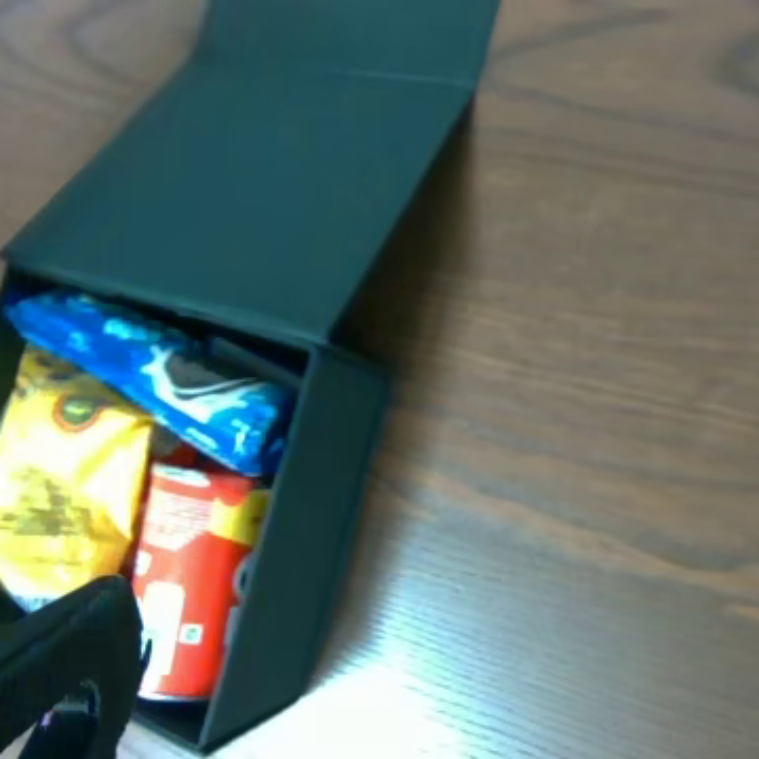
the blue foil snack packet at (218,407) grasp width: 3.9 cm
